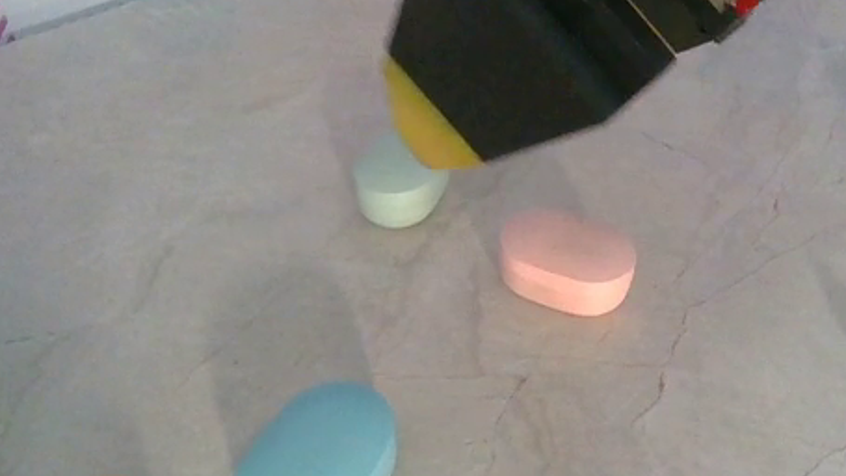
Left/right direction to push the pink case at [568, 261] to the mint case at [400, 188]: left.
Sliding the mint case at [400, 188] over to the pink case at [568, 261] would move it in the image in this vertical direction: down.
